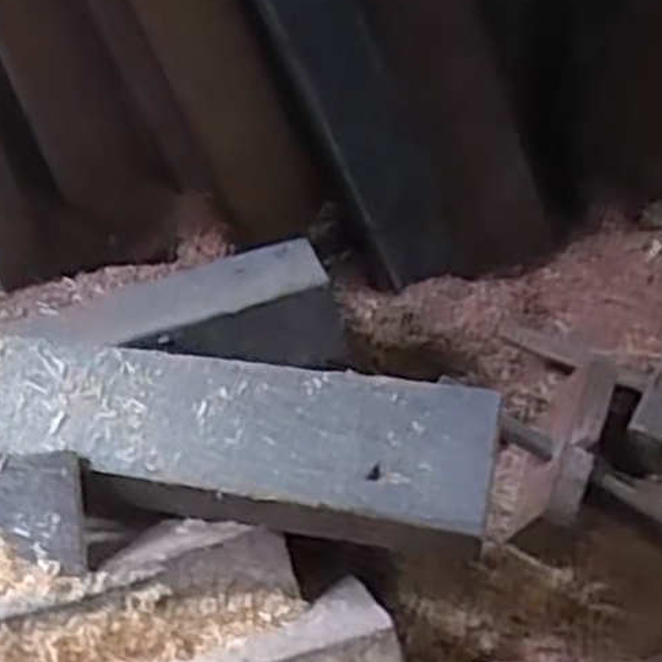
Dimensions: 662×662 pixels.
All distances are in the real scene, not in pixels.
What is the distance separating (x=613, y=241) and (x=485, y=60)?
0.256 metres

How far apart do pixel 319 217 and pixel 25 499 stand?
0.556 metres

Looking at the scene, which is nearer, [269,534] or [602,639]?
[269,534]

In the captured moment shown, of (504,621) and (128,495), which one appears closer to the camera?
(128,495)

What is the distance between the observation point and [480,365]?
1073 millimetres

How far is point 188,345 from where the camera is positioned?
904 millimetres

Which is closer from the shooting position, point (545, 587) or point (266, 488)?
point (266, 488)

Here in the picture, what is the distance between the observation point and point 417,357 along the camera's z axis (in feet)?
3.542

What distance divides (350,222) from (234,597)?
549 mm

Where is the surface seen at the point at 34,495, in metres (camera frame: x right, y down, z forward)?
(-0.220, 0.122, 0.745)

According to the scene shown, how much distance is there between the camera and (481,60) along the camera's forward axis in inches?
45.26

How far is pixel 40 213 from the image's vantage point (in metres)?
1.078

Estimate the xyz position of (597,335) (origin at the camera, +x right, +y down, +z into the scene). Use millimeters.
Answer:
(273, 5, 1129)

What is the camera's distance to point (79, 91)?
1054 mm

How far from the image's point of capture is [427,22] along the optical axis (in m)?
1.084

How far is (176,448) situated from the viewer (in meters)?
0.754

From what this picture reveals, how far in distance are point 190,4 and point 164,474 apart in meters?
0.529

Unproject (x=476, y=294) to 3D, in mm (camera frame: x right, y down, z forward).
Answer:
(157, -40, 1179)

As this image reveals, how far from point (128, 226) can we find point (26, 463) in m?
0.446

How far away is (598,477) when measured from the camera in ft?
2.988

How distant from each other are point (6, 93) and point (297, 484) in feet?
1.850
